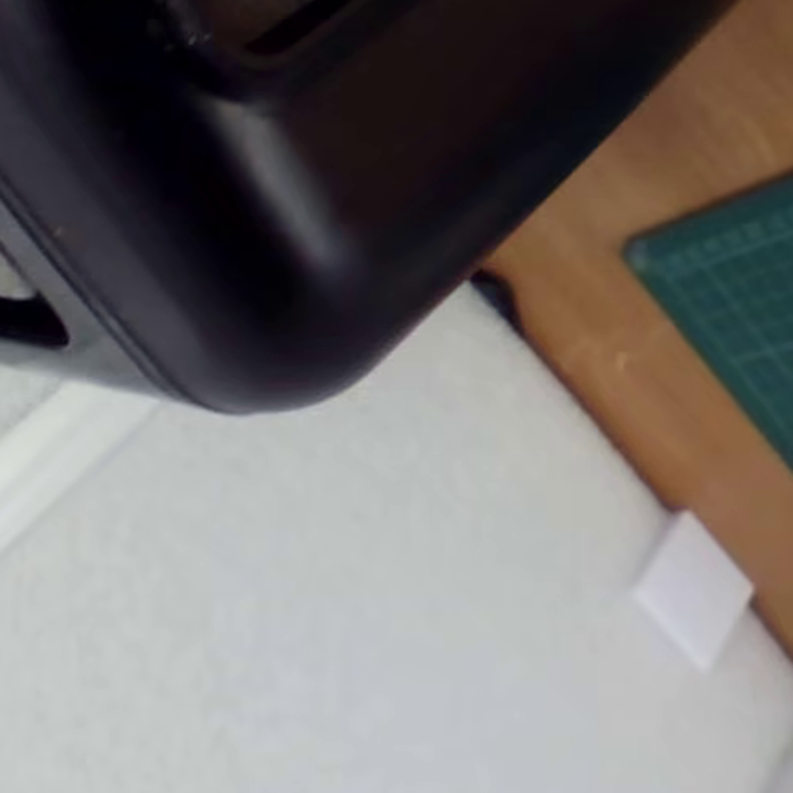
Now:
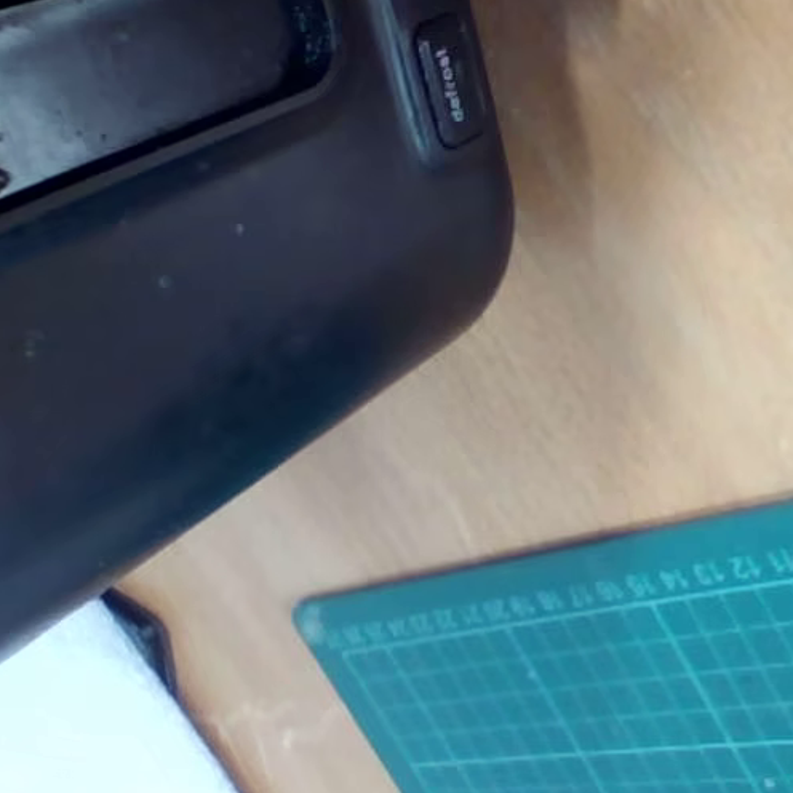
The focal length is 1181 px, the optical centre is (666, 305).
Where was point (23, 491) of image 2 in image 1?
[573, 46]
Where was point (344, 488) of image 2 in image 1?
[658, 134]
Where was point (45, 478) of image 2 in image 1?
[583, 38]
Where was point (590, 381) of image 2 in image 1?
out of view
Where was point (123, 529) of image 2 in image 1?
[619, 84]
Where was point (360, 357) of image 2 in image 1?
out of view
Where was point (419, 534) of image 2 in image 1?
[727, 162]
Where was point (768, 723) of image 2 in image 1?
out of view
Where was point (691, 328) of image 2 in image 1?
out of view
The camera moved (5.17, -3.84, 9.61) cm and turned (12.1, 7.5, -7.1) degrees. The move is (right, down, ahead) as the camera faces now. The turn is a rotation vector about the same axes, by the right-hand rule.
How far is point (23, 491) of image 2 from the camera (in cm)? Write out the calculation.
Match in image 1: (573, 46)
Lens distortion: too large to triangulate
Depth by eye ≈ 20.5 cm
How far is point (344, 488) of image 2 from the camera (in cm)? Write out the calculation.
Match in image 1: (658, 134)
Lens distortion: small
Without the rotation = (658, 134) rotated by (-12.1, -7.5, 7.1) degrees = (509, 375)
Shift in x = 509 - 344 = 165 px
Pixels from centre = 509 - 666 = -157 px
Depth = (focal length · move right - pixels from centre · move ahead) / shift = (1181 · 5.17 - (-157) · 9.61) / 165 = (6105.77 - (-1508.77)) / 165 = 7614.54 / 165 = 46.1 cm
